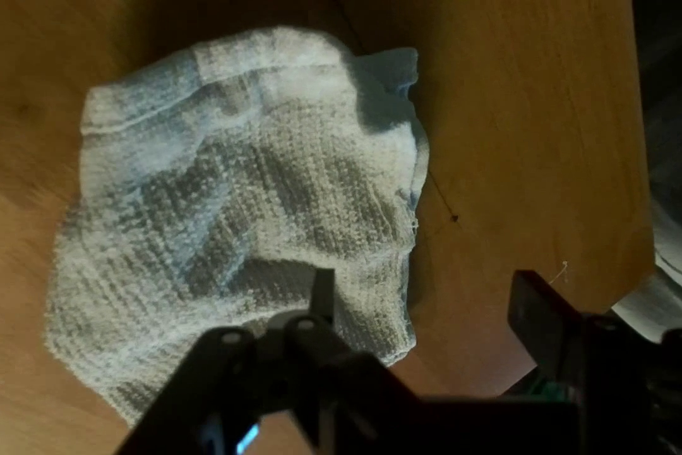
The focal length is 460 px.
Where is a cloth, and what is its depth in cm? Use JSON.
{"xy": [255, 150], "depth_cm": 19.2}
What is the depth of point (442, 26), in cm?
21.8
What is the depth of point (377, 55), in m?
0.21
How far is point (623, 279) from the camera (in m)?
0.41
